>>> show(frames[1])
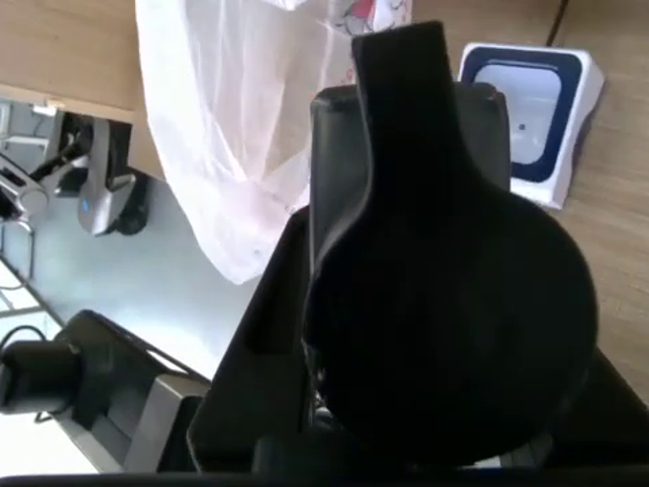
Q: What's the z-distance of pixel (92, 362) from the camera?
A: 55.3 centimetres
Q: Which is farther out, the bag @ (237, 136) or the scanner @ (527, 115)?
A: the bag
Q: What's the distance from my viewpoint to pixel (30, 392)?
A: 51.3 centimetres
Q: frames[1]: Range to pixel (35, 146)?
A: 248.3 centimetres
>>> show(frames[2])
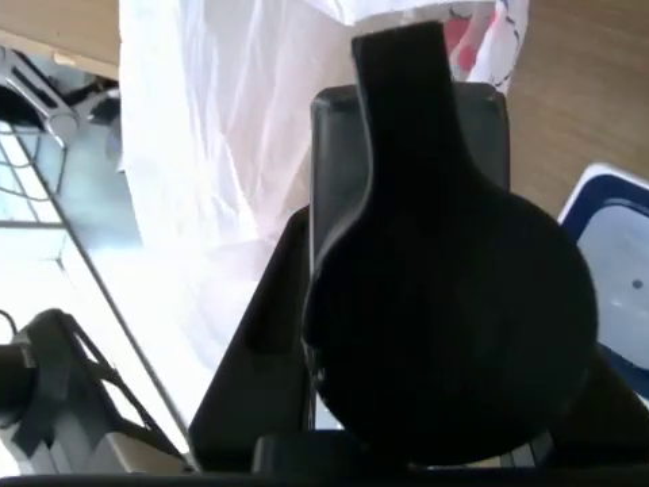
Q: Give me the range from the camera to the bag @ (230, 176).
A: 36.8 centimetres
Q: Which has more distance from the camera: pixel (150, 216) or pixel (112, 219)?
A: pixel (112, 219)
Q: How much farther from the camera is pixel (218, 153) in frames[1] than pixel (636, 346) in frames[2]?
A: 23.5 centimetres
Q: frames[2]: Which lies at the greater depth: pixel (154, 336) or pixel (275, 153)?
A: pixel (154, 336)
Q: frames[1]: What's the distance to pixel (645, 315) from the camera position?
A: 32.4 centimetres
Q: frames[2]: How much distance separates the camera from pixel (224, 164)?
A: 36.3 centimetres
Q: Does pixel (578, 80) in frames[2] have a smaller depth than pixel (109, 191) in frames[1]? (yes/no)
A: yes
